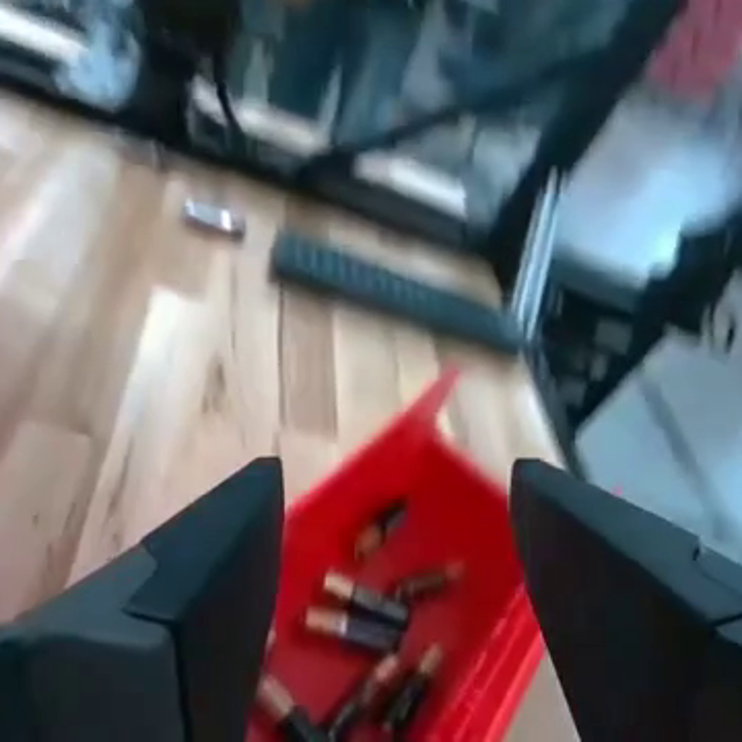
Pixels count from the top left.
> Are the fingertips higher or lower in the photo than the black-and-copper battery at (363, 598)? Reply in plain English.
The fingertips are higher in the photo.
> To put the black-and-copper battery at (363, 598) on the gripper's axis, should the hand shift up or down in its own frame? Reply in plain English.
To aim directly at the black-and-copper battery at (363, 598), the end effector must shift, in its own frame, down.
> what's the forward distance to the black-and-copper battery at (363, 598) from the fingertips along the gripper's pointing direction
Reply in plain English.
Along where the gripper points, the separation between its tips and the black-and-copper battery at (363, 598) is 6.8in.
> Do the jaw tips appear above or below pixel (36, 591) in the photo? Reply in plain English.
In the photo, the jaw tips are above pixel (36, 591).
